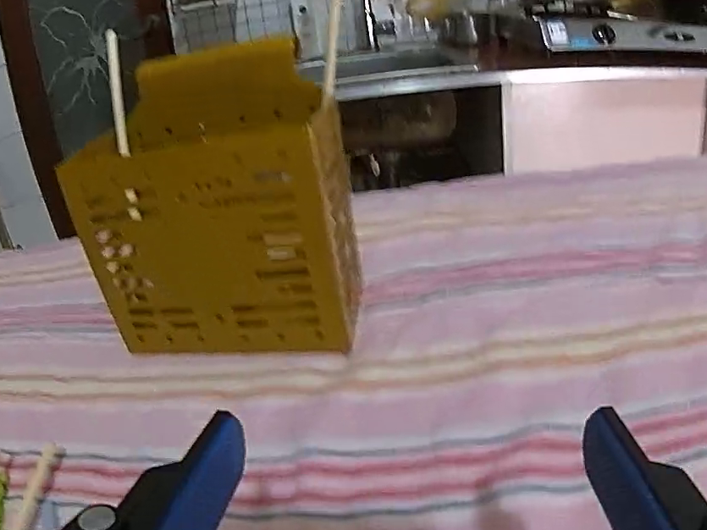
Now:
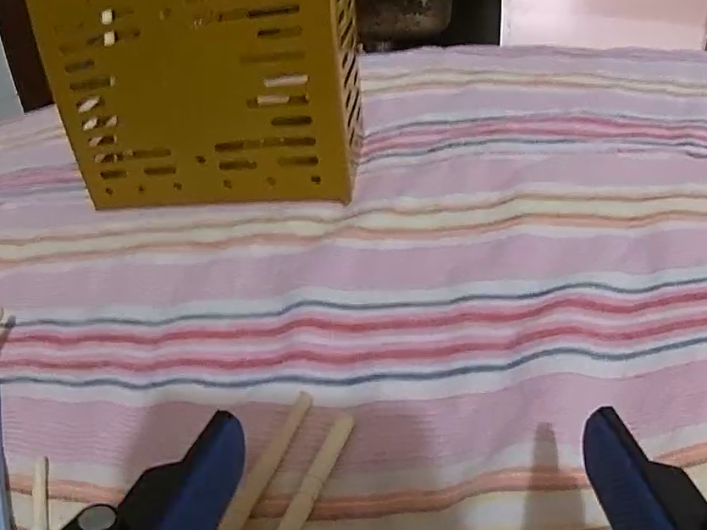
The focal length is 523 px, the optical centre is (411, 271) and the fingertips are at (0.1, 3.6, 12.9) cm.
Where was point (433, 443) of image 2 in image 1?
out of view
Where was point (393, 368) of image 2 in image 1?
[382, 504]
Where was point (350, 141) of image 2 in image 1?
[347, 302]
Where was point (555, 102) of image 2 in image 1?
[537, 238]
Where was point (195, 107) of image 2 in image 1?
[211, 275]
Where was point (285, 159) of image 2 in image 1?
[292, 319]
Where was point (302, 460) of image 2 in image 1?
out of view
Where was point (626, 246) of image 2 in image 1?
[589, 384]
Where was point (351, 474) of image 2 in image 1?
out of view
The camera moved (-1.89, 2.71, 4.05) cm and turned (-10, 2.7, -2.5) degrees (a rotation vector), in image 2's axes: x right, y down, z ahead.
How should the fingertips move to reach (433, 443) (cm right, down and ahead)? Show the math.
In image 1: out of view, so can't triangulate
Depth ≈ 14.8 cm
Right of the camera ≈ 0.7 cm
Down from the camera ≈ 5.1 cm
From the fingertips = (right, down, depth) - fingertips = (0.7, 5.1, 14.8) - (0.1, 3.6, 12.9) = (0.6, 1.5, 1.9) cm
Between the fingers? no
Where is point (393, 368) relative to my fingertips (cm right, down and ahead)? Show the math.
In image 1: (382, 504)
Lens distortion: too large to triangulate
Depth ≈ 16.9 cm
Right of the camera = (x - centre x) * depth / focal length = (393 - 411) * 16.9 / 523 = -0.6 cm
Down from the camera = (y - centre y) * depth / focal length = (368 - 271) * 16.9 / 523 = 3.1 cm
From the fingertips = (right, down, depth) - fingertips = (-0.6, 3.1, 16.9) - (0.1, 3.6, 12.9) = (-0.7, -0.5, 4.0) cm
Between the fingers? no
